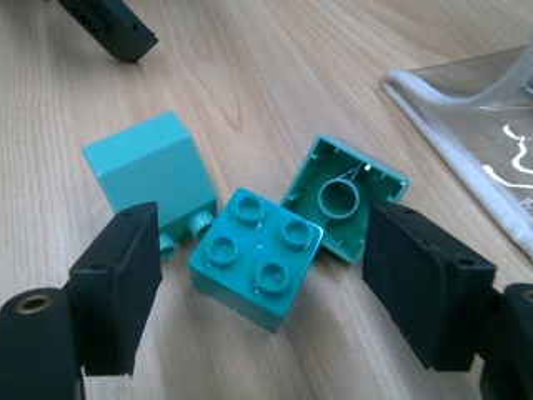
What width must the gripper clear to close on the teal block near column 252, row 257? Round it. Approximately 0.03 m.
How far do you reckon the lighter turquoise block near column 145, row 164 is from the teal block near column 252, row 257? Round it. Around 0.04 m, point to point.
